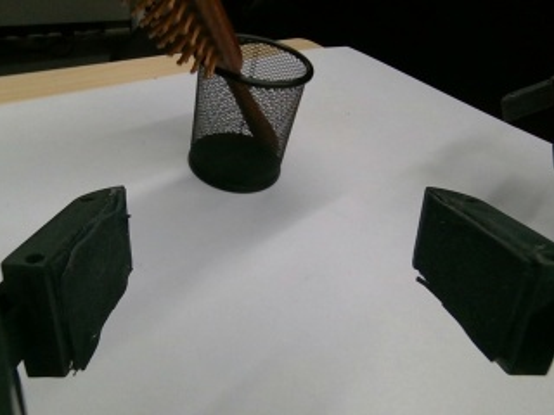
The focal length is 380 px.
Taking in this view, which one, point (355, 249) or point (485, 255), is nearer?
point (485, 255)

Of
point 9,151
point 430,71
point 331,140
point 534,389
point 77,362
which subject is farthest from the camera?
point 430,71

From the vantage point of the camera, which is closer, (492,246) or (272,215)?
(492,246)

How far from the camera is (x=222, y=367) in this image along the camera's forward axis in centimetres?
20.1

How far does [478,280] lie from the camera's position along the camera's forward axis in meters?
0.084

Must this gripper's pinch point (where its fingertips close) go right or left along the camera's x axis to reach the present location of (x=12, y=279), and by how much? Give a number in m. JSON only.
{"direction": "left", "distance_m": 0.048}

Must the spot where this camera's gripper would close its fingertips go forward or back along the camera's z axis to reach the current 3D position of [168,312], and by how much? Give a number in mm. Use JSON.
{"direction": "forward", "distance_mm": 105}

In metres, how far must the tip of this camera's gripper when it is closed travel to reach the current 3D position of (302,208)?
0.206

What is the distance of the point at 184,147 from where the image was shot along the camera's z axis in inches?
13.42

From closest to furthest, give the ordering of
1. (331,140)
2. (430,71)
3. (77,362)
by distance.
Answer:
(77,362) < (331,140) < (430,71)

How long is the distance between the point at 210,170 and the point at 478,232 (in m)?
0.243

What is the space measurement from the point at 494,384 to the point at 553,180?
0.329m

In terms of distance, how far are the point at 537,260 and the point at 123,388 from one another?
0.183 metres

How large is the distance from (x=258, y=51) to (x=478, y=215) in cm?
26.8

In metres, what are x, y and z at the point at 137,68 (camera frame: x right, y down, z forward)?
(-0.181, -0.181, 0.474)

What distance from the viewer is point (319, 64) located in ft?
1.890

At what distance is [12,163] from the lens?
0.273m

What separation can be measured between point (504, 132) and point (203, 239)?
478 mm

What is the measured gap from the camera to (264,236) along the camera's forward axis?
0.282 m

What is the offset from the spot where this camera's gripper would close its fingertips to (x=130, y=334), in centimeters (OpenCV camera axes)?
(-8.2, 6.8, 8.9)

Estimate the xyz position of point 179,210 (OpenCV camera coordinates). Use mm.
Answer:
(-75, 2, 281)

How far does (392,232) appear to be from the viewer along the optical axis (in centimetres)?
32.2

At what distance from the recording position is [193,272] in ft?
0.793

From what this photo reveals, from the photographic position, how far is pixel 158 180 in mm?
299

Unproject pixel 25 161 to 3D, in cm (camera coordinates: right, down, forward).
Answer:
(-19.7, -3.6, 27.9)

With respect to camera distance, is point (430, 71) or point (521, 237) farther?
point (430, 71)

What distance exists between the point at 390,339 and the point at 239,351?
0.098m
